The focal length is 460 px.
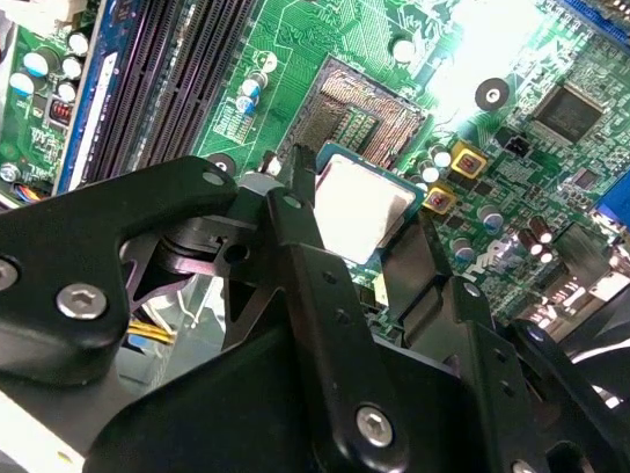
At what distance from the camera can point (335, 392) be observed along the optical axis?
67mm

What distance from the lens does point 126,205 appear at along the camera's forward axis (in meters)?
0.087

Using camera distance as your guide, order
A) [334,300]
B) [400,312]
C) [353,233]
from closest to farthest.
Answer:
[334,300], [400,312], [353,233]

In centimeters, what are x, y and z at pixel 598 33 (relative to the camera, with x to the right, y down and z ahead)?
(9.4, -6.8, 14.9)

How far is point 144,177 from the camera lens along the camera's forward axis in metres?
0.096

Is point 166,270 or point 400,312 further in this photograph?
point 400,312

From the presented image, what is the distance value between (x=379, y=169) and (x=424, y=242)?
0.027 m

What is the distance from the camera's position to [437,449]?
7.5cm

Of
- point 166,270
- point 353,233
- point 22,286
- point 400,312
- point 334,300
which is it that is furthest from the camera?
point 353,233

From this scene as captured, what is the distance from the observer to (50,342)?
0.060m

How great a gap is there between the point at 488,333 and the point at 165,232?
0.251 ft

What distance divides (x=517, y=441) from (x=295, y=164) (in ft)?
0.299

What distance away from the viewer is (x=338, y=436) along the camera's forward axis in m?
0.061

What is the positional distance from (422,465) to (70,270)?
0.203 ft

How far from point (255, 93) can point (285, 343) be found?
10.5 centimetres

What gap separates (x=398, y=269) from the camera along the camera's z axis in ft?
0.492

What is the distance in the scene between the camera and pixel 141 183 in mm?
95

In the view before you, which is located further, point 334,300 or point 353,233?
point 353,233

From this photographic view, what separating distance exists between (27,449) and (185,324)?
130 mm

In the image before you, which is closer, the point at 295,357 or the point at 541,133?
the point at 295,357

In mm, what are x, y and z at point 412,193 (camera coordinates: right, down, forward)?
(32, -14, 150)

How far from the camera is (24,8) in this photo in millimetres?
127

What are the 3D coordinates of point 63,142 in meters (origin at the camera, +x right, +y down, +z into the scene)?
(-0.097, -0.036, 0.177)
